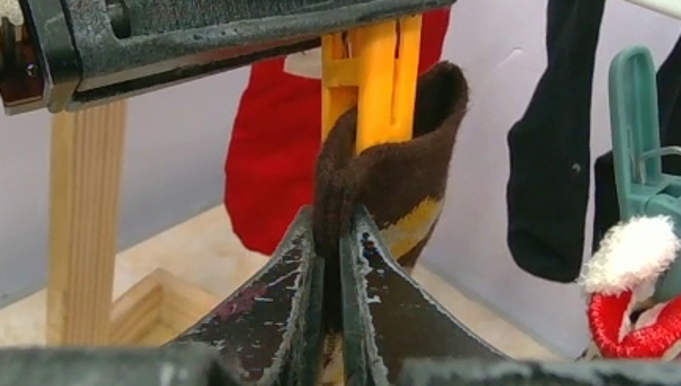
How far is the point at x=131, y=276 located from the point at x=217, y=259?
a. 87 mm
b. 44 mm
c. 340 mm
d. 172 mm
a
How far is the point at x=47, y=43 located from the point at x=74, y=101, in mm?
24 mm
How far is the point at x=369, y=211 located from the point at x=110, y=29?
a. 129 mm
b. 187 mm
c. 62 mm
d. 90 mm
c
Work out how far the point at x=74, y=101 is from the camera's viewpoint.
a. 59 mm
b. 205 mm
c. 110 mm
c
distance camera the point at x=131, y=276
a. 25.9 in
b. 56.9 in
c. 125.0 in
a
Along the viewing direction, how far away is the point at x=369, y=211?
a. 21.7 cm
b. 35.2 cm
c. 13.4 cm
c
